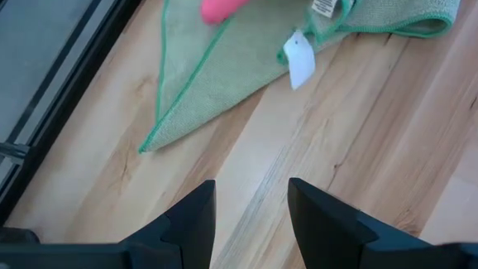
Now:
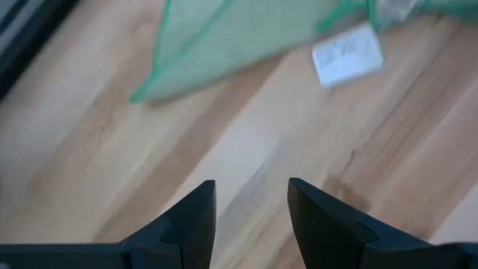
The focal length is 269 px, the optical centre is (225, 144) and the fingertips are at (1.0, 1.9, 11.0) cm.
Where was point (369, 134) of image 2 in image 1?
[347, 148]
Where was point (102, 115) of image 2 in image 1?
[119, 168]
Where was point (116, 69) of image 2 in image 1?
[126, 127]
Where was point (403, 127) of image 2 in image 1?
[377, 136]
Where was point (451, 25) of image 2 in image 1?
[399, 43]
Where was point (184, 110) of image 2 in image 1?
[187, 151]
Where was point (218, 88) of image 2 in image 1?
[214, 127]
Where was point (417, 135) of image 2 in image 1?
[390, 141]
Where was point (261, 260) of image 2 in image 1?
out of view
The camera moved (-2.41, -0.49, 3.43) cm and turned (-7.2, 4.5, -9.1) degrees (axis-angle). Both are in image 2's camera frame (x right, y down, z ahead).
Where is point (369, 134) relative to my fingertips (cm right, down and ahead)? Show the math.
Same point in image 1: (347, 148)
Lens distortion: small
Corrected for the turn = (347, 148) rotated by (7.2, -4.5, 9.1) degrees = (323, 132)
Disparity in x = 323 - 369 = -46 px
Pixels from centre = 323 - 225 = 98 px
Depth = (focal length * move right - pixels from centre * move ahead) / disparity = (269 * (-2.41) - 98 * 3.43) / (-46) = (-648.29 - 336.14) / (-46) = -984.43 / (-46) = 21.4 cm
Right of the camera = (x - centre x) * depth / focal length = (369 - 225) * 21.4 / 269 = 11.5 cm
Down from the camera = (y - centre y) * depth / focal length = (134 - 144) * 21.4 / 269 = -0.8 cm
Offset = (right, down, depth) - fingertips = (11.5, -0.8, 21.4) - (1.0, 1.9, 11.0) = (10.5, -2.7, 10.4) cm
Between the fingers? no
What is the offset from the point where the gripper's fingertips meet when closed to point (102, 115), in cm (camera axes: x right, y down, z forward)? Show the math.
Same point in image 1: (119, 168)
Lens distortion: small
Corrected for the turn = (119, 168) rotated by (7.2, -4.5, 9.1) degrees = (94, 115)
Disparity in x = 94 - 102 = -8 px, too small to triangulate
Depth ~ 27.0 cm
Right of the camera ~ -12.5 cm
Down from the camera ~ -2.9 cm
Offset = (right, down, depth) - fingertips = (-12.5, -2.9, 27.0) - (1.0, 1.9, 11.0) = (-13.5, -4.8, 16.0) cm
Between the fingers? no
